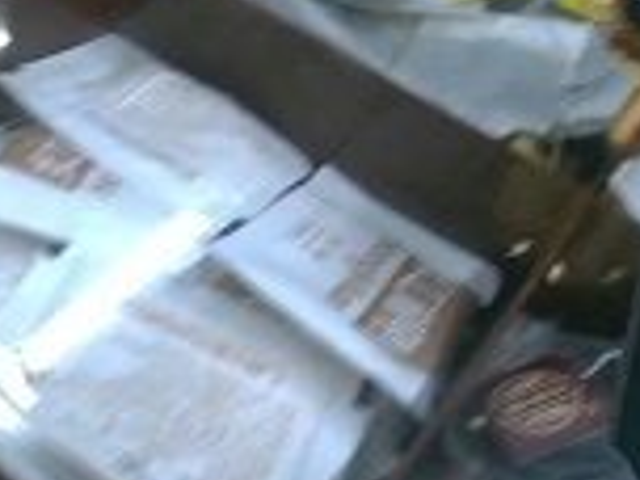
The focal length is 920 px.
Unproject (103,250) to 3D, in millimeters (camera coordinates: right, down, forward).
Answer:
(-43, 2, 178)

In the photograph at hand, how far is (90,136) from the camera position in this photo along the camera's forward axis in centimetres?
20.0

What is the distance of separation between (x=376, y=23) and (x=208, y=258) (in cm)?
9.6

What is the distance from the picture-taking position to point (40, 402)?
15.2 centimetres

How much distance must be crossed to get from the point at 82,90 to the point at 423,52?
0.085 meters

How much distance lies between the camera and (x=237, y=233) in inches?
7.28

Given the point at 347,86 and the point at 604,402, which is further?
the point at 347,86

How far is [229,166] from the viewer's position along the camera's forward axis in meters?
0.209

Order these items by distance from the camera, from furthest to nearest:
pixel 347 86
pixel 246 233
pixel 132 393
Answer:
pixel 347 86, pixel 246 233, pixel 132 393

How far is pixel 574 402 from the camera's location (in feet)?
0.578

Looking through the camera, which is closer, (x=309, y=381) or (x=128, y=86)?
(x=309, y=381)

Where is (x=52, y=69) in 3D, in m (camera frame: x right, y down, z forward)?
(-0.064, -0.041, 0.213)

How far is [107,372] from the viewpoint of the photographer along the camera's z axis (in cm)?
16.0

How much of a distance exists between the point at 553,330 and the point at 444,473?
0.044 metres

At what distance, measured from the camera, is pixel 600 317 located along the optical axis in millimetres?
199

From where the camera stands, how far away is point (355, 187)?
0.226 m

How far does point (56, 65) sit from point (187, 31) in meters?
0.034

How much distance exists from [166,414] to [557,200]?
0.094 meters

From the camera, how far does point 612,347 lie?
0.628 ft

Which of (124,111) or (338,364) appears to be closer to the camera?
(338,364)

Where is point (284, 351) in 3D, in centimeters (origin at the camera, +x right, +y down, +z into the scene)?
(-0.7, 2.1, 17.3)

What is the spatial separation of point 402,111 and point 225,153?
40 mm

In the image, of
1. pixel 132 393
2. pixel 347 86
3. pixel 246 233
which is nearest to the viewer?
pixel 132 393
